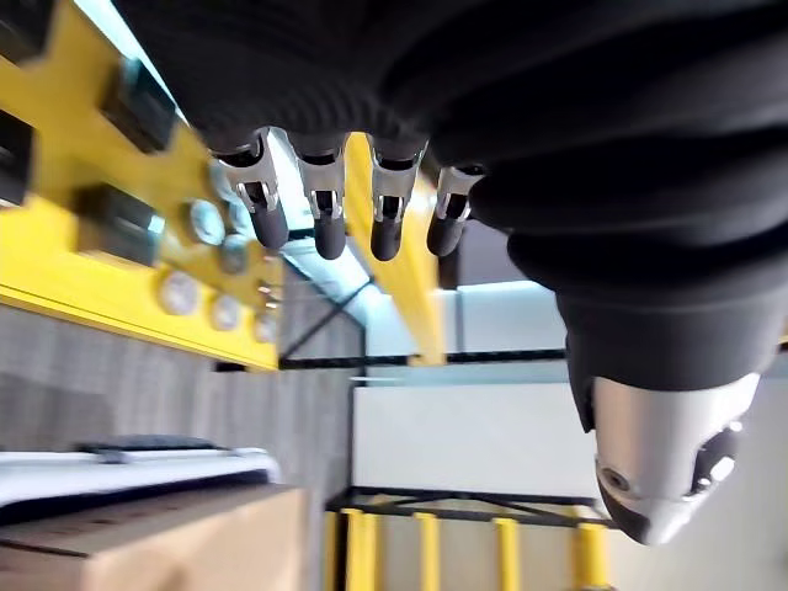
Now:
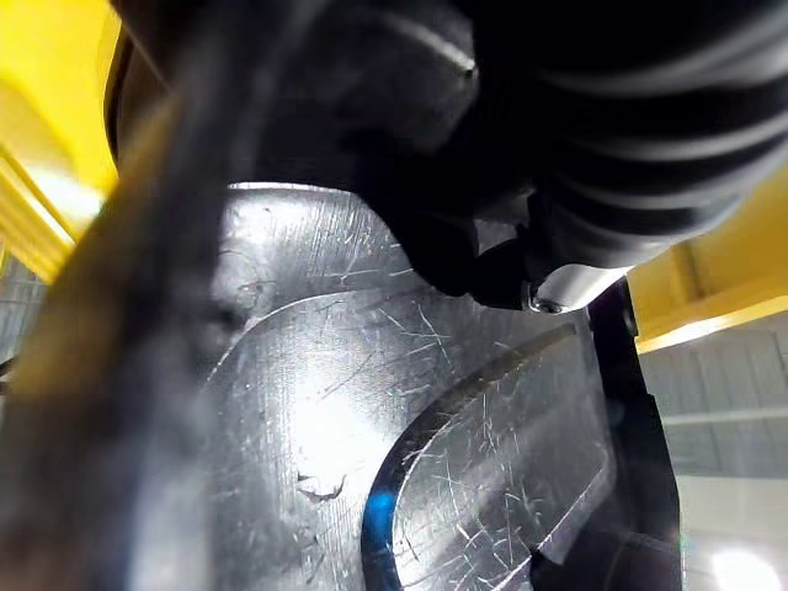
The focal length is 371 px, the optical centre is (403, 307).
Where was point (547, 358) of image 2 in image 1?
out of view
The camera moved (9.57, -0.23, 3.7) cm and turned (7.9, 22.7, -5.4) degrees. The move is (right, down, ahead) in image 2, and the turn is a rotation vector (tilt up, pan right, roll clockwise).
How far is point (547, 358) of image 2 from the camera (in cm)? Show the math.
Same point in image 1: out of view, so can't triangulate
Estimated depth ~ 12.7 cm
